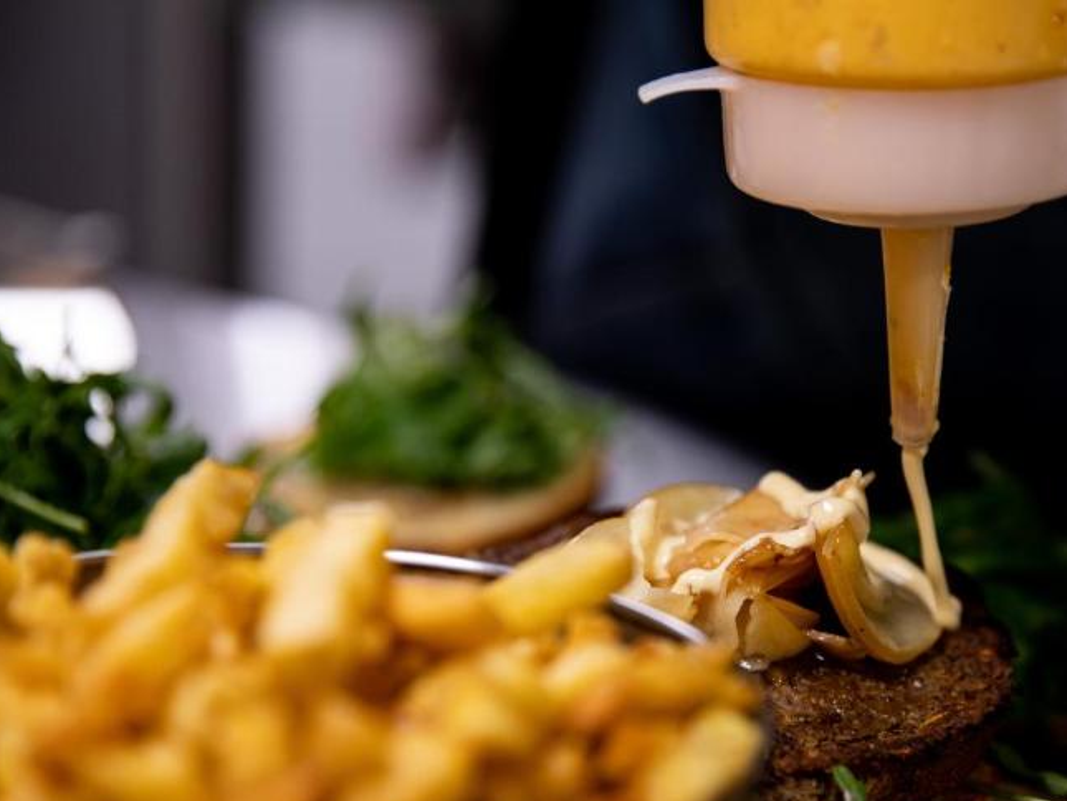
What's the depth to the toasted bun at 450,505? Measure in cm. 98.4
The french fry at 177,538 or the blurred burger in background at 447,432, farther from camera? blurred burger in background
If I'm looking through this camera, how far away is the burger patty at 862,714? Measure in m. 0.603
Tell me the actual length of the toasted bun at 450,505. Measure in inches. 3.8
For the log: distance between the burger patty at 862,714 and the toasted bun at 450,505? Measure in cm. 40.0
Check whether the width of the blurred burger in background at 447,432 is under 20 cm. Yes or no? yes
